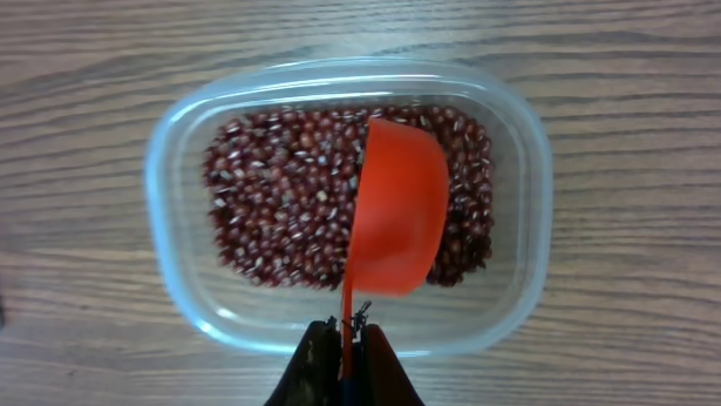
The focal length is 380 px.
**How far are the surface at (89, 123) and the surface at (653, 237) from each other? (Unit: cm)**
33.1 cm

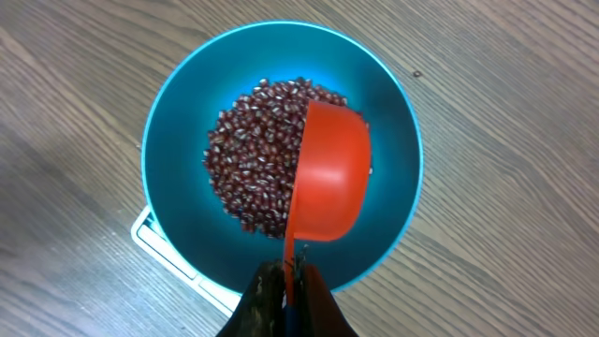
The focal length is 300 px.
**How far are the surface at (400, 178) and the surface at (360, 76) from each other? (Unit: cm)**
7.0 cm

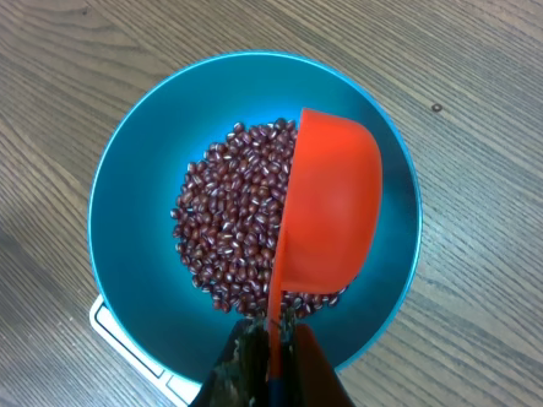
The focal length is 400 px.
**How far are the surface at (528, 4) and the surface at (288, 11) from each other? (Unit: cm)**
17.3 cm

